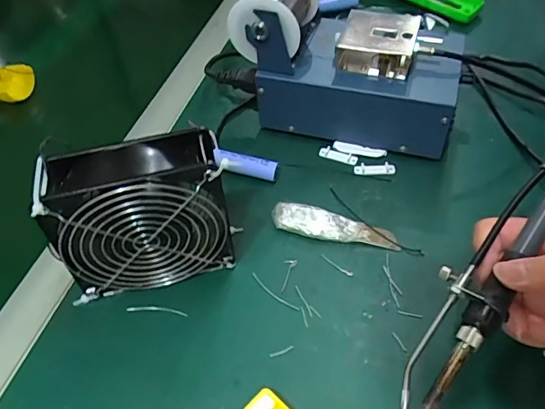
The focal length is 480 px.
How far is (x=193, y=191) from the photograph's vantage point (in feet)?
1.031

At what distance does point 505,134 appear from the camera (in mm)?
473

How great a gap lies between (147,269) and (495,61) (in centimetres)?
43.0

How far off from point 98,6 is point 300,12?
777 millimetres

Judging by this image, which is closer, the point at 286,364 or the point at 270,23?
the point at 286,364

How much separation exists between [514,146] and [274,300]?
27.8 cm

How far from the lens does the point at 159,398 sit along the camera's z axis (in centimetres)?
33.3

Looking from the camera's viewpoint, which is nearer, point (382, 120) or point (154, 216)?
point (154, 216)

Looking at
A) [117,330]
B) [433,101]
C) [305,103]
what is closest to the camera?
[117,330]

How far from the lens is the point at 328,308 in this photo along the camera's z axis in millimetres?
369

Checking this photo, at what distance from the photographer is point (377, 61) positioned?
0.431 metres

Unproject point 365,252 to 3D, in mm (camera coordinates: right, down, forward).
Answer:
(76, 39, 398)

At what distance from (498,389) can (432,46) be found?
0.923 feet

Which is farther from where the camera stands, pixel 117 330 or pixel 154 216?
pixel 117 330

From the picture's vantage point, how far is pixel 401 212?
420 millimetres

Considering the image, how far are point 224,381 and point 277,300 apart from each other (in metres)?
0.071

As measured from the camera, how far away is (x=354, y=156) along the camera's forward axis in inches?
18.13

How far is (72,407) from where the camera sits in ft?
1.070

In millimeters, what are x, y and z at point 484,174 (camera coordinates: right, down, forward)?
(194, -28, 445)

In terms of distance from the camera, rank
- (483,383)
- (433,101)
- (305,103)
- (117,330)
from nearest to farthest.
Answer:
(483,383) → (117,330) → (433,101) → (305,103)

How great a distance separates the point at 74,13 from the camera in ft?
3.383

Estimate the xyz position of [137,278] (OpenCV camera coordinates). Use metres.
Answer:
(-0.103, 0.056, 0.368)

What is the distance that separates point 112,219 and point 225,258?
0.105 meters
